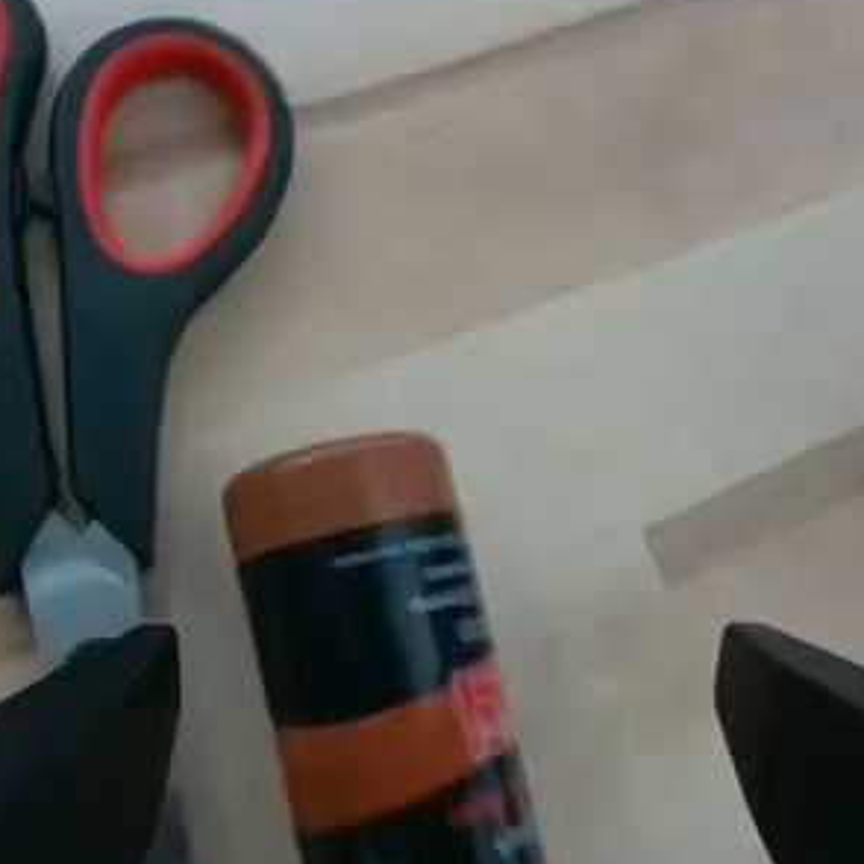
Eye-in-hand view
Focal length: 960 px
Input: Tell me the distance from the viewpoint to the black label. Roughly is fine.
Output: 0.12 m
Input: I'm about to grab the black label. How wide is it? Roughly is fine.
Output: 0.03 m
